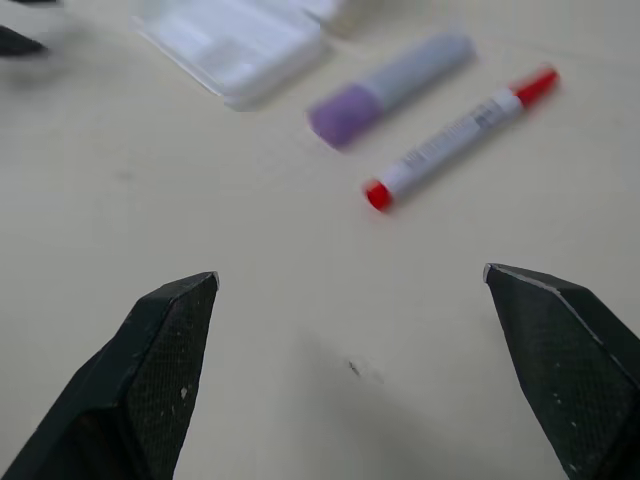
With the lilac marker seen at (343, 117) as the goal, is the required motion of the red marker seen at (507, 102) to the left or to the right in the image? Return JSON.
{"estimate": "left"}
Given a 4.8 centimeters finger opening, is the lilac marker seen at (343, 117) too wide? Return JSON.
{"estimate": false}
